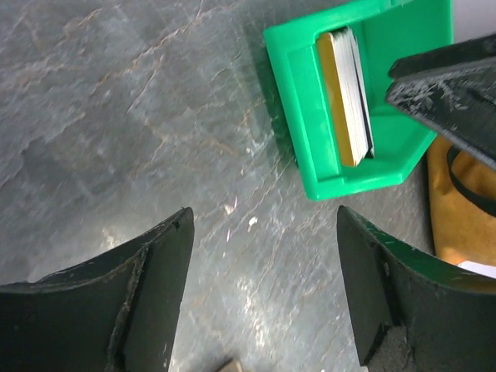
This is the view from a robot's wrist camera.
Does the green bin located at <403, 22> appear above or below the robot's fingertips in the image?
Above

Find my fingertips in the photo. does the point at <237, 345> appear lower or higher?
Lower

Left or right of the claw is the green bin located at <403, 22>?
Right

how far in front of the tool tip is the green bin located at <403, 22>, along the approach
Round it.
Around 9 in

